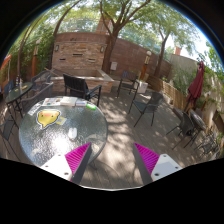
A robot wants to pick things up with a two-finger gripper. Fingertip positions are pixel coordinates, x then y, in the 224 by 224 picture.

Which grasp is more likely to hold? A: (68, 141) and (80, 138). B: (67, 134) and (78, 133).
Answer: B

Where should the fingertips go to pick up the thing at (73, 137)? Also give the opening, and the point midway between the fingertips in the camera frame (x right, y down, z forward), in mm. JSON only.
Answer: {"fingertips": [[67, 134], [78, 134]], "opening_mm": 74, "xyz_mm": [-252, 144, 511]}

